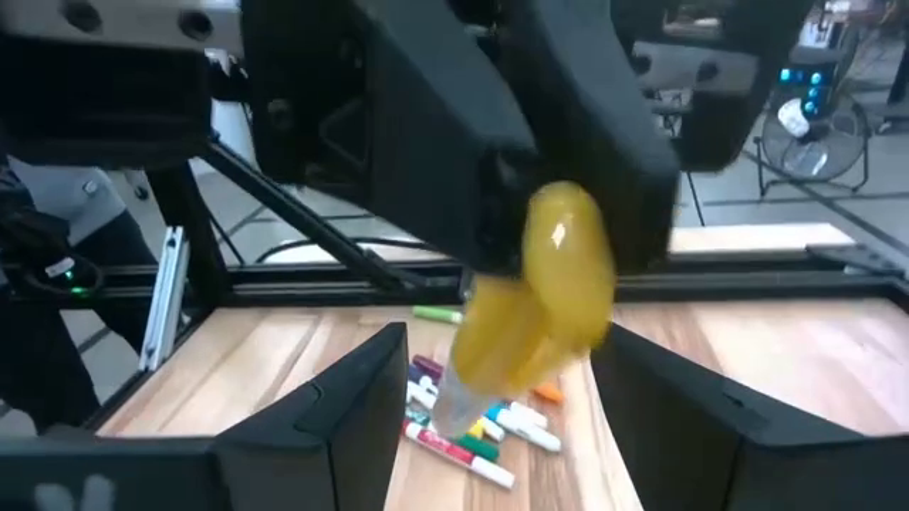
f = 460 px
Q1. How far left or right, up or down, and forward or back must the fingertips move to reach the yellow marker at <558, 277>?
(A) 0.0 inches right, 1.5 inches up, 2.0 inches back
(B) 0.0 inches right, 1.5 inches down, 2.0 inches back
A1. (A)

